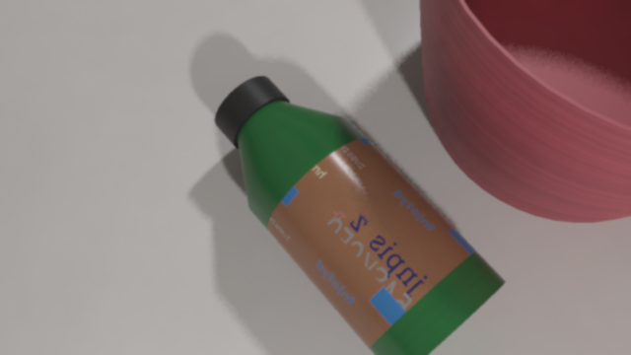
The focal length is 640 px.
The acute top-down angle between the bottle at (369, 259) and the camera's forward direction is 41 degrees.
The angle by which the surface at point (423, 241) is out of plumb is 74 degrees.
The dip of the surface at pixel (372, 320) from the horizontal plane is 56 degrees.
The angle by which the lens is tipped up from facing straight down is 22 degrees.
